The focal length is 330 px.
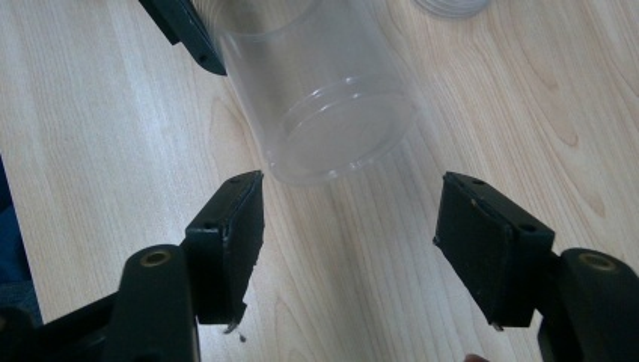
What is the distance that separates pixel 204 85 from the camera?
203mm

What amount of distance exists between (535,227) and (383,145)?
5.72 inches

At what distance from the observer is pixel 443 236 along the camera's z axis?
0.100 metres

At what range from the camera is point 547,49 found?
23.0cm

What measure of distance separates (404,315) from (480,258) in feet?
0.452

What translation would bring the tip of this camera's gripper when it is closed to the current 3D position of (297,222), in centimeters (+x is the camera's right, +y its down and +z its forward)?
(-2.2, 1.9, 8.8)

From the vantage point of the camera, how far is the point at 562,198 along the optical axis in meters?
0.220

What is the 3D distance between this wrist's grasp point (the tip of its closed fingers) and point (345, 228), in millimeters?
94

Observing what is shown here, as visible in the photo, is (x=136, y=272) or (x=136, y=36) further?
(x=136, y=36)

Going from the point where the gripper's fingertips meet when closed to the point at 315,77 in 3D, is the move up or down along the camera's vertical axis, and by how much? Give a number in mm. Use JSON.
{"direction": "up", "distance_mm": 72}

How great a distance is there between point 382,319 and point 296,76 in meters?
0.160

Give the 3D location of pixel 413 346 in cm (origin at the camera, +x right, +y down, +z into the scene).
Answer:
(5.8, 10.1, 20.0)

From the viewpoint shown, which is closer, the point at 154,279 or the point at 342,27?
the point at 154,279

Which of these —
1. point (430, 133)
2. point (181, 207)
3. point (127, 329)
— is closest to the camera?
point (127, 329)

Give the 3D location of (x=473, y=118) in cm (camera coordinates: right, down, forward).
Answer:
(10.4, -4.2, 21.9)

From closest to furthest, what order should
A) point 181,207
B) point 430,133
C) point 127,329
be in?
point 127,329
point 181,207
point 430,133

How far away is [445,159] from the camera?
214 millimetres

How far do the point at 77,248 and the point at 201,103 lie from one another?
110 mm

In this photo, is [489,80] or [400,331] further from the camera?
[489,80]

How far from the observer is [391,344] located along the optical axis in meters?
0.198

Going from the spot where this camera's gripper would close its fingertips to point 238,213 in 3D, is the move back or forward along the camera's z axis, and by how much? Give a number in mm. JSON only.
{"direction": "back", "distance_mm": 34}

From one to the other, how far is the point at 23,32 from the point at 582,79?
36.6 cm

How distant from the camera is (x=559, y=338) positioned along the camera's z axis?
0.200ft

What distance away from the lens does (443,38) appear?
0.731 ft

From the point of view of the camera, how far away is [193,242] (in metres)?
0.069

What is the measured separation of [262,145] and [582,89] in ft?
0.743

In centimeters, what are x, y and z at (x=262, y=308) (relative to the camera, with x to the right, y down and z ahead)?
(-3.3, 7.6, 19.3)
